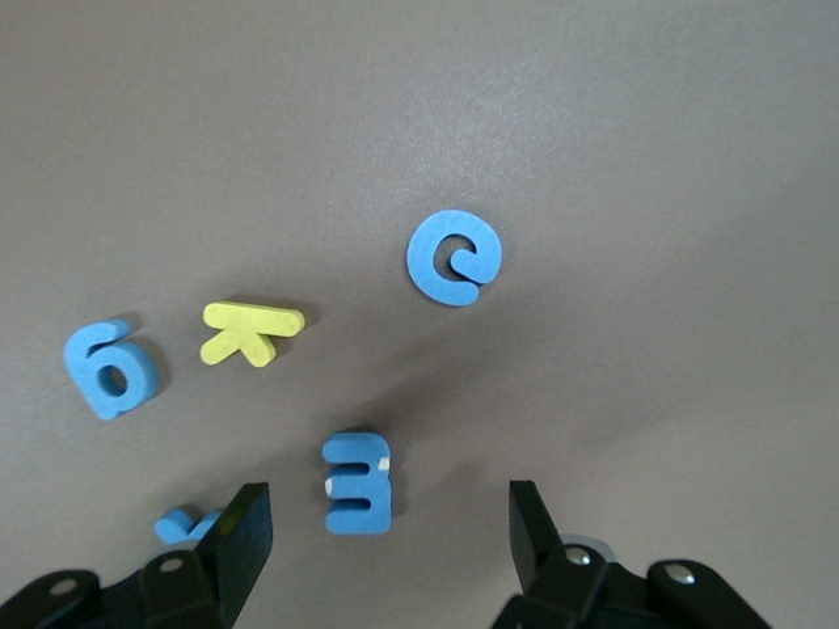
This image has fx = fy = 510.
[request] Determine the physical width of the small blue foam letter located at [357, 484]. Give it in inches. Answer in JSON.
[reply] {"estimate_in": 0.9}
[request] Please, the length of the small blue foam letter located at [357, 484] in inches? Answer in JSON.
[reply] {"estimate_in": 1.5}
